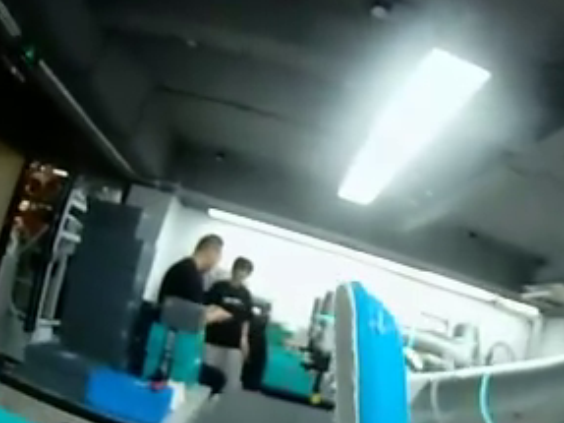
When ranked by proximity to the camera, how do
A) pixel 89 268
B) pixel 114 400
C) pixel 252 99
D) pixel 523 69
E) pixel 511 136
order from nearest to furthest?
pixel 114 400
pixel 89 268
pixel 523 69
pixel 511 136
pixel 252 99

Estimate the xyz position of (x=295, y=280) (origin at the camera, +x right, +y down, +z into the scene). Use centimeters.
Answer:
(17.1, 86.2, 519.6)

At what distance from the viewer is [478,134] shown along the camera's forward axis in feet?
9.56

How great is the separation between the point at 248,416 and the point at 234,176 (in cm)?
382.6

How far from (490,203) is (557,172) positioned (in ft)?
4.09

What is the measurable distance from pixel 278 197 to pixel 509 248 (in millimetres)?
3023

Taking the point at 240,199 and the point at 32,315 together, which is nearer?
the point at 32,315

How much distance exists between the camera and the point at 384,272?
16.950 ft

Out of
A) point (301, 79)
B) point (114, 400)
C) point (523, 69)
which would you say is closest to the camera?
point (114, 400)

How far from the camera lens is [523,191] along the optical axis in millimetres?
3286

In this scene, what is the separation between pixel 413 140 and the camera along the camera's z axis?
2327 millimetres

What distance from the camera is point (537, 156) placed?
8.009ft

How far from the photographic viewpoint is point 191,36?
319.2cm

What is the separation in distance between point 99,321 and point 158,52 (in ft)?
8.85

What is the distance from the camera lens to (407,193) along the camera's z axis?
13.889ft

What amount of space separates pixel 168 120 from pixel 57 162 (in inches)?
63.38

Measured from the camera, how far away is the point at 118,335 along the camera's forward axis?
1716mm

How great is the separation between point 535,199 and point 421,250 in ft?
5.90

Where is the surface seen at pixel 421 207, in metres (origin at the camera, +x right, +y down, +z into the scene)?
(1.419, -0.063, 4.110)

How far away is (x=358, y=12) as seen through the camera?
239.2 centimetres

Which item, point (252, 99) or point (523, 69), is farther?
point (252, 99)

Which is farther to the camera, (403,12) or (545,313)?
(545,313)

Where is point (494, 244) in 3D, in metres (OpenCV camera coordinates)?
(2.693, 0.362, 4.818)
